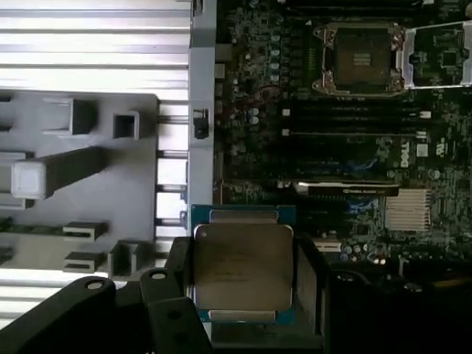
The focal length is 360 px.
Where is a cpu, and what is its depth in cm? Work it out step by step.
Location: (241, 271)
Edges: (244, 206), (244, 321)
Apparent span = 321 - 206 = 115 px
Actual span ≈ 5.0 cm
Distance from the camera = focal length × actual span / apparent span = 360 × 5.0 / 115 = 15.7 cm
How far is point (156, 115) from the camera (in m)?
0.406
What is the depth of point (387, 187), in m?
0.317
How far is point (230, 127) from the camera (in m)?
0.387
